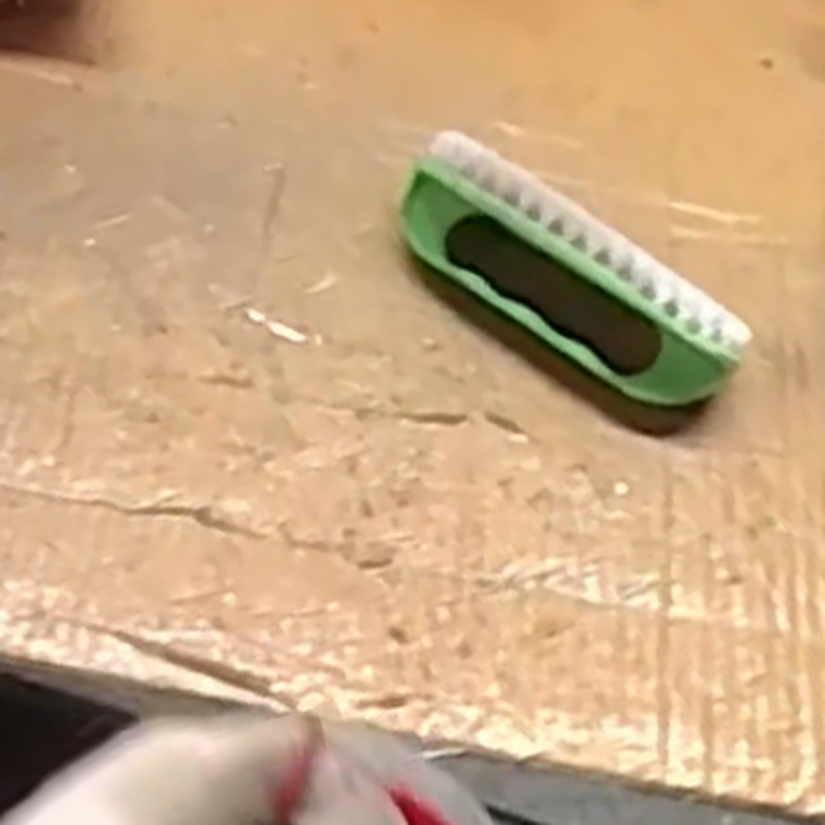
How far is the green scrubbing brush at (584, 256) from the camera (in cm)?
54.6
